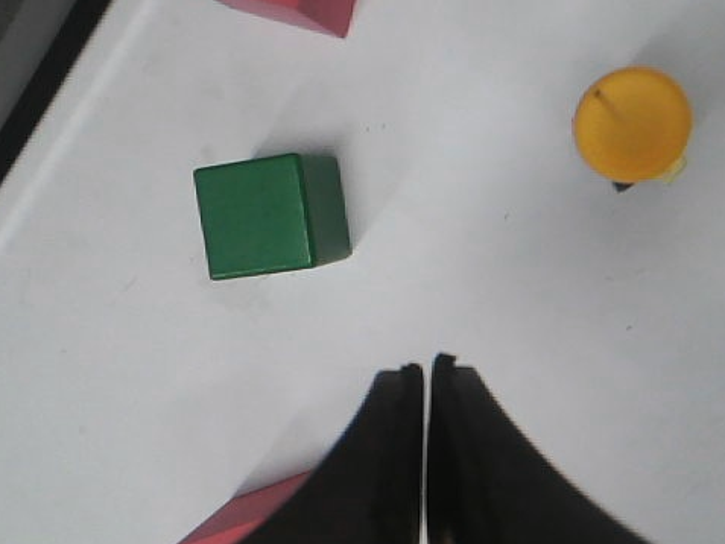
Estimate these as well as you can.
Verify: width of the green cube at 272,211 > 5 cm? Yes
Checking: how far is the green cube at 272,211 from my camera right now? 30.7 cm
